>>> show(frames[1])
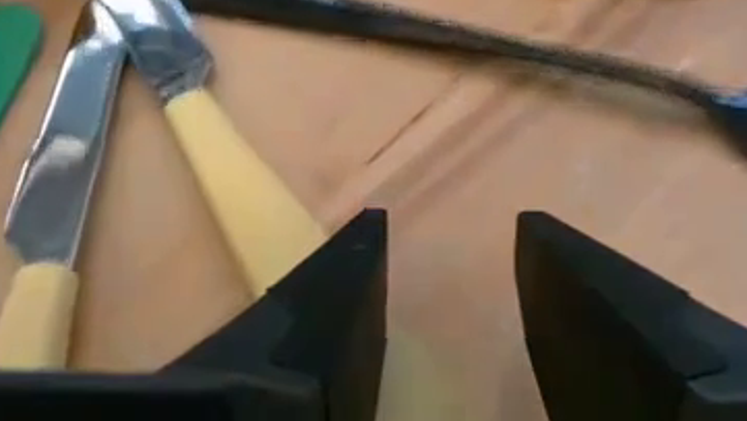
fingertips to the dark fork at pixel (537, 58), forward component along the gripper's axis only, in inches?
2.0 inches.
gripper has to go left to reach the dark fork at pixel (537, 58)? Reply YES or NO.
NO.
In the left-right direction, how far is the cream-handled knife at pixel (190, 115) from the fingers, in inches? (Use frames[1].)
Left: 2.0 inches.
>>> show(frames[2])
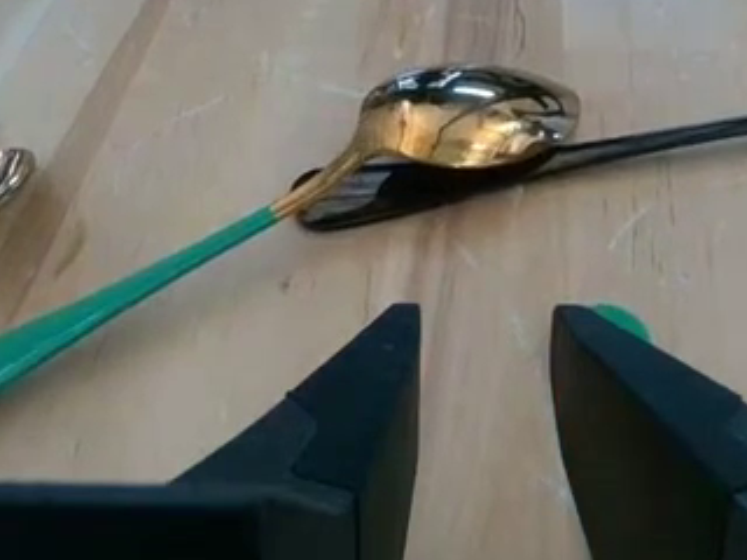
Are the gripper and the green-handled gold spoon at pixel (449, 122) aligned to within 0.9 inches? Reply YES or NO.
YES.
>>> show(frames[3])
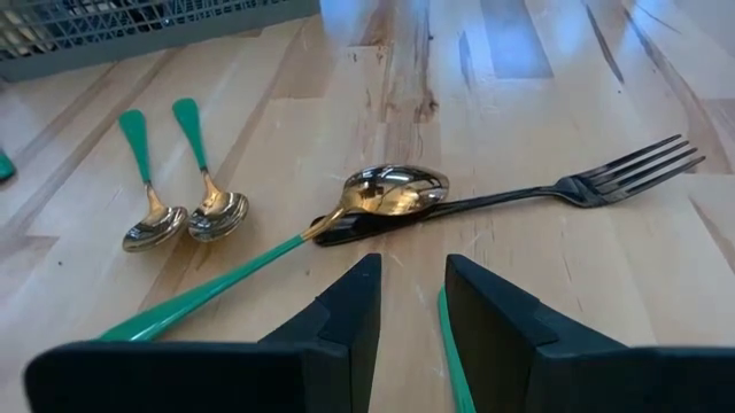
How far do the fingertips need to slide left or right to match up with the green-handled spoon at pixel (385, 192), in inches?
Left: 0.1 inches.
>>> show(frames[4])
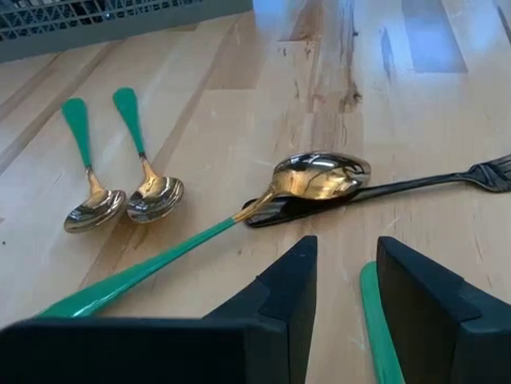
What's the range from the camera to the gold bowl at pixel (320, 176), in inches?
7.8 inches.
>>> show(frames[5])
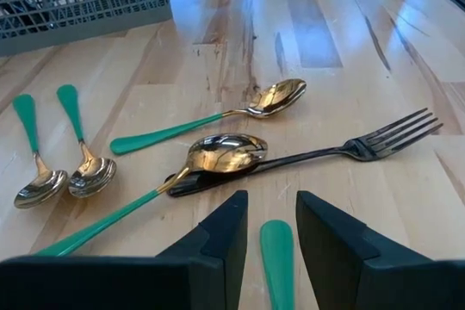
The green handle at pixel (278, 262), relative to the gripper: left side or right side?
Right.
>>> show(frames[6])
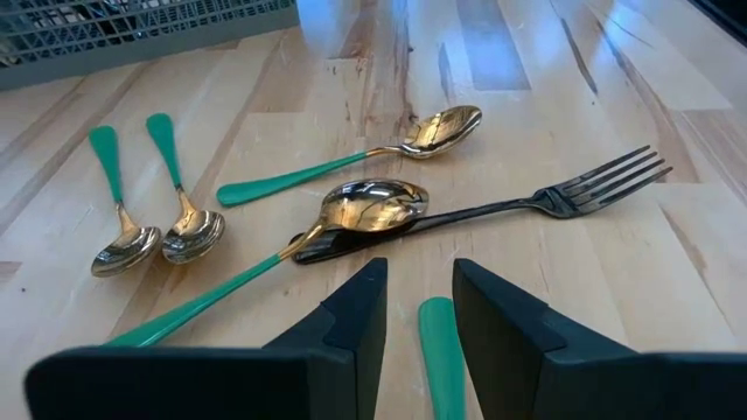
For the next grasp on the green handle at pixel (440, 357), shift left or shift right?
Right.
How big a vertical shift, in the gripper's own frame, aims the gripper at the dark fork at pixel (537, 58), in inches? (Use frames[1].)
Up: 0.6 inches.
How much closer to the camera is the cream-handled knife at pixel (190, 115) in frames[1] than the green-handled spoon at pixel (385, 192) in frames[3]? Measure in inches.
2.0 inches.
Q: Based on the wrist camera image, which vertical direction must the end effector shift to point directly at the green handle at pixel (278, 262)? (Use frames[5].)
Down.
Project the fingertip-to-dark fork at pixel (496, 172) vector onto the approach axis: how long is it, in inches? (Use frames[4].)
4.1 inches.
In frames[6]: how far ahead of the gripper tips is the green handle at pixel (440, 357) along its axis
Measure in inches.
1.3 inches.
